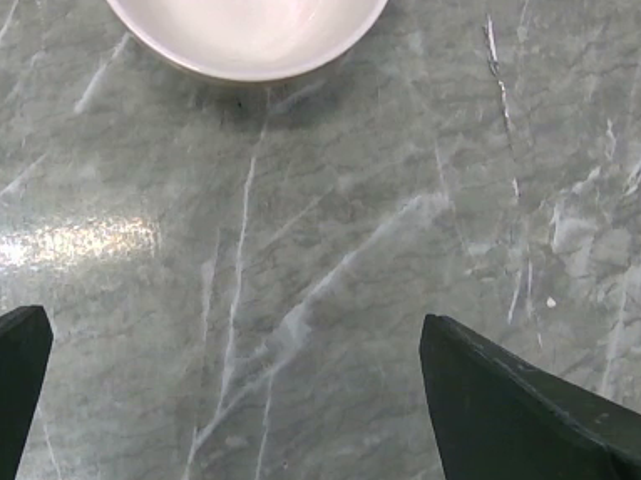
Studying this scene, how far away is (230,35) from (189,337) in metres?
0.132

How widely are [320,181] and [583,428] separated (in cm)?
21.6

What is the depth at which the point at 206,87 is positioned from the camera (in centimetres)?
28.4

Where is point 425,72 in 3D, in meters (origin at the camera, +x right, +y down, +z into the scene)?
(0.048, -0.077, 0.309)

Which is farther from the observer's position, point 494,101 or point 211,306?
point 494,101

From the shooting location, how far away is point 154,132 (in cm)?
27.8

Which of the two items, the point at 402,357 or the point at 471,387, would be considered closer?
the point at 471,387

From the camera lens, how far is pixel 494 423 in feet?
0.348

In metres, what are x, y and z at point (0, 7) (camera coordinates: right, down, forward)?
(-0.136, -0.099, 0.267)

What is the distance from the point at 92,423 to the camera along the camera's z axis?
0.262 meters

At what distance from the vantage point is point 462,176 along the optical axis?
1.012ft

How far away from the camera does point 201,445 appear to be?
272 mm

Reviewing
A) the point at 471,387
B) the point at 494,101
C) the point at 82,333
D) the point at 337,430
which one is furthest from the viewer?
the point at 494,101

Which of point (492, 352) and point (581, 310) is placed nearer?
point (492, 352)

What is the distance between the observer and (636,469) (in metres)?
0.068

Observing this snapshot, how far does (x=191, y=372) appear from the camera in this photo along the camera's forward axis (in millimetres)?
273

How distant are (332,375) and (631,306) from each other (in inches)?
5.86

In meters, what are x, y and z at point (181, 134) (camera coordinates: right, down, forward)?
(-0.060, -0.046, 0.280)

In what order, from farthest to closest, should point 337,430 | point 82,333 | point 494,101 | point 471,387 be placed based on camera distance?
point 494,101, point 337,430, point 82,333, point 471,387

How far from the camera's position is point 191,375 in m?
0.273

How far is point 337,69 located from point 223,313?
0.121 m

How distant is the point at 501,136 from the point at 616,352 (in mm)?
115

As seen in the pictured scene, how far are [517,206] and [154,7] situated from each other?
186mm
